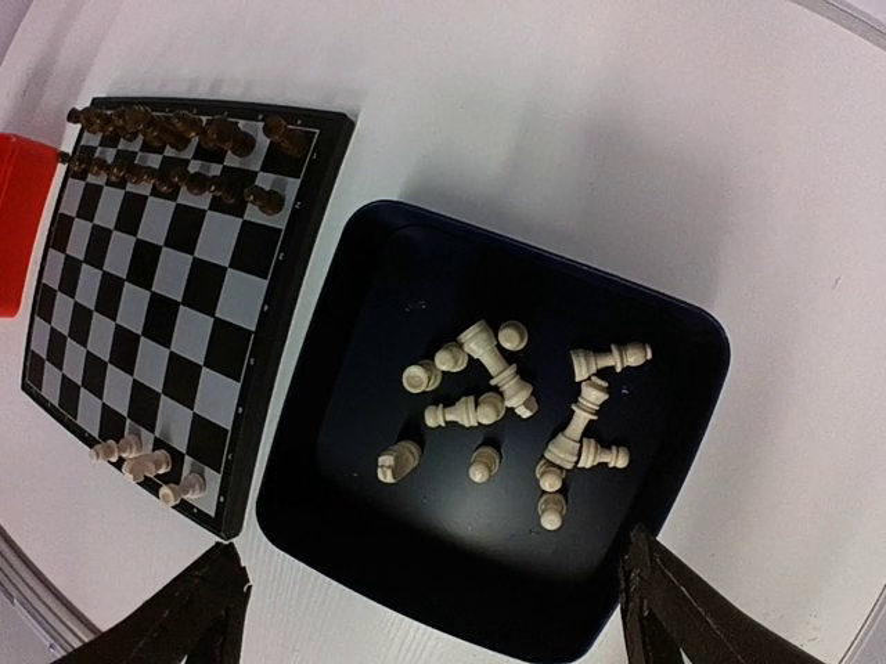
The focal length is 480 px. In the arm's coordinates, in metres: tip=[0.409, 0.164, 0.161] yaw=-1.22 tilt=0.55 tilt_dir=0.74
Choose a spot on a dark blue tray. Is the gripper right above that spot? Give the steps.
Dark blue tray: pixel (445, 549)
Going straight down, the gripper lands at: (498, 440)
Gap right in the picture ~ -0.031 m
Gap up in the picture ~ -0.066 m
Picture right, in the arm's axes = (cos(yaw), sin(yaw)) = (cos(-1.22), sin(-1.22)) = (0.344, -0.939)
Picture up, in the arm's axes = (-sin(yaw), cos(yaw)) = (0.939, 0.344)
Move = gap right * picture right + gap up * picture up = -0.031 * (0.344, -0.939) + (-0.066) * (0.939, 0.344) = (-0.073, 0.006) m
New position = tip + move = (0.409, 0.164) + (-0.073, 0.006) = (0.336, 0.170) m
Distance to move = sqrt((-0.073)**2 + 0.006**2) = 0.073 m
Lined up (within 0.02 m)? 0.073 >= 0.02, so no
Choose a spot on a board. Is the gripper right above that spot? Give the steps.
Board: pixel (168, 291)
Going straight down, the gripper lands at: (498, 440)
Gap right in the picture ~ -0.215 m
Gap up in the picture ~ 0.091 m
Picture right, in the arm's axes = (cos(yaw), sin(yaw)) = (cos(-1.22), sin(-1.22)) = (0.344, -0.939)
Picture up, in the arm's axes = (-sin(yaw), cos(yaw)) = (0.939, 0.344)
Move = gap right * picture right + gap up * picture up = -0.215 * (0.344, -0.939) + 0.091 * (0.939, 0.344) = (0.011, 0.233) m
New position = tip + move = (0.409, 0.164) + (0.011, 0.233) = (0.420, 0.397) m
Distance to move = sqrt(0.011**2 + 0.233**2) = 0.233 m
Lined up (within 0.02 m)? 0.233 >= 0.02, so no
